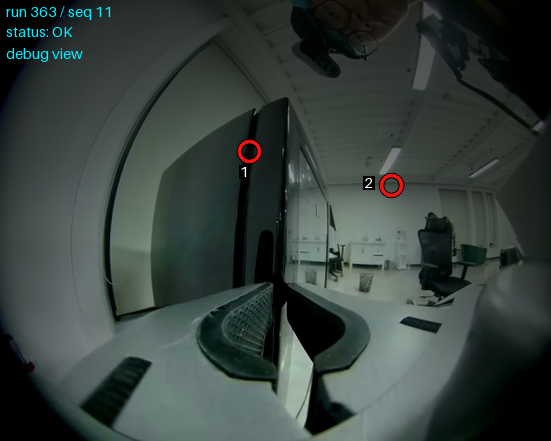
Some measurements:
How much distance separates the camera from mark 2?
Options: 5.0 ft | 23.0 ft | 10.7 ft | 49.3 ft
10.7 ft
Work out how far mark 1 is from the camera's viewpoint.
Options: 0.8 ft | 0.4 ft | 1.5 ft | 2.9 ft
0.4 ft
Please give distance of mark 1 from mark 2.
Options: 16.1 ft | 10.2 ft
16.1 ft
